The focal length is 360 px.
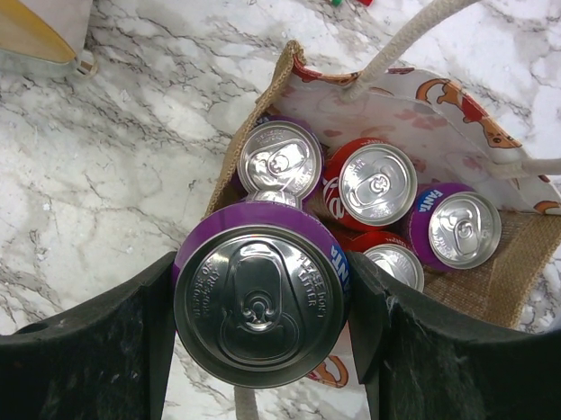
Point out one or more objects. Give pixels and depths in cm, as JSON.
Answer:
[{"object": "counter", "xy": [108, 176], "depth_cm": 32.1}]

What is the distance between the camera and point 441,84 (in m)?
0.191

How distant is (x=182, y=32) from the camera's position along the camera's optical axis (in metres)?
0.320

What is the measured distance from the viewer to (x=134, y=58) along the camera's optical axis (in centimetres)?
31.7

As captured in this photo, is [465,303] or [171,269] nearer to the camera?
[171,269]

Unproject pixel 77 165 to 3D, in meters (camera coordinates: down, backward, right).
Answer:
(-0.041, -0.317, -0.182)

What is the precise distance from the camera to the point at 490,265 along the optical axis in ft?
0.803

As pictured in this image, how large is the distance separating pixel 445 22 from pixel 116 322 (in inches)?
15.51

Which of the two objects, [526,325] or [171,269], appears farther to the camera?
[526,325]

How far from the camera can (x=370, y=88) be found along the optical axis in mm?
203

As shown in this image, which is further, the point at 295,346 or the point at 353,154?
the point at 353,154

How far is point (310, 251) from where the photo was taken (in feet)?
0.376

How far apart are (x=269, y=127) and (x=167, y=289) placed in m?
0.132

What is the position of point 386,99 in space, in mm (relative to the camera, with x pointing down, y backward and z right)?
(-67, -215, 65)

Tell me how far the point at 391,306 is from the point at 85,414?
0.071 m

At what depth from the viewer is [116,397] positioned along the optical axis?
0.257 feet

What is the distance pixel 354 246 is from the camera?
0.818 feet

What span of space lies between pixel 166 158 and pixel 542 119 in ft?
1.259
